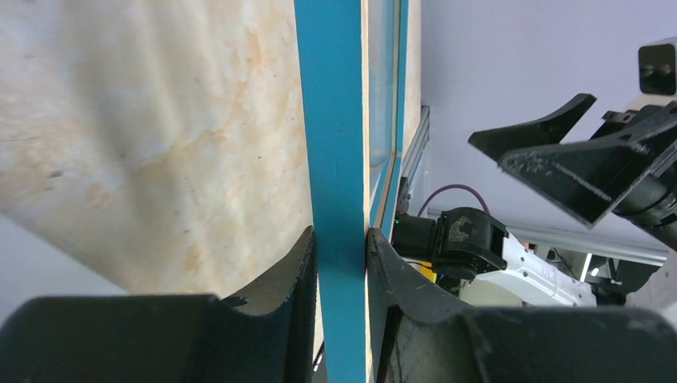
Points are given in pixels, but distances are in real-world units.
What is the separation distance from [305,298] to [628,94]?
0.70 meters

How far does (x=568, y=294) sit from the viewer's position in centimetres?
46.9

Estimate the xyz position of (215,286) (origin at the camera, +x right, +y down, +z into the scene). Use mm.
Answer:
(-69, 51, 184)

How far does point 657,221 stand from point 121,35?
1.274 ft

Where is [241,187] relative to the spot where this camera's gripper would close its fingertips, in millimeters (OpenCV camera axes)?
(-58, -22, 44)

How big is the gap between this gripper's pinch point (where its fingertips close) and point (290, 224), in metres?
0.11

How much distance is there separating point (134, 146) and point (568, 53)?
2.138ft

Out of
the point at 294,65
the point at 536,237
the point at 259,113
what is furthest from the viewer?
the point at 536,237

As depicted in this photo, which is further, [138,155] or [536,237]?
[536,237]

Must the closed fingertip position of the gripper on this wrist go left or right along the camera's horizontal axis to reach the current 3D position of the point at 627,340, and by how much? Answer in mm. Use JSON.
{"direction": "right", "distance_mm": 26}

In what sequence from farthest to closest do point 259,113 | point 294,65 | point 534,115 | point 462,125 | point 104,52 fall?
point 462,125, point 534,115, point 294,65, point 259,113, point 104,52

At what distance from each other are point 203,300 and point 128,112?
11.9 centimetres

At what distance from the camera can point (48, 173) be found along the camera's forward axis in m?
0.10

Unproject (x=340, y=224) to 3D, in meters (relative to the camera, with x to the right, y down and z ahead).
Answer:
(-0.001, 0.012, 0.130)

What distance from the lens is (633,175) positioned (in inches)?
9.36

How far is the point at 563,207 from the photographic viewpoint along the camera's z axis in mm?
261

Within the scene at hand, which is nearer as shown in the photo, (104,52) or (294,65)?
(104,52)

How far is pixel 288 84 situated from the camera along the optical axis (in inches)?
8.72

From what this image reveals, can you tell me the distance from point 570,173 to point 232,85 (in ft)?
0.78

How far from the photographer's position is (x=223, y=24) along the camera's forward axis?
16.3 centimetres

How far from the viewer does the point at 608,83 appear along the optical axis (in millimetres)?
565

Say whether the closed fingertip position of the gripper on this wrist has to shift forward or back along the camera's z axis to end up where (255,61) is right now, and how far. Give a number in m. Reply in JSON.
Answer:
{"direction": "forward", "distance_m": 0.039}

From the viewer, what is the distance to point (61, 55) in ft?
0.34

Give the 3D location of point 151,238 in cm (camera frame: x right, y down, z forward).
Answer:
(-8.1, 2.0, 14.3)

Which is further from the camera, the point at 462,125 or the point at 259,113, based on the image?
the point at 462,125

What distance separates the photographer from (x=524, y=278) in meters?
0.45

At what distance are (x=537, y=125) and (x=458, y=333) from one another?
35.9cm
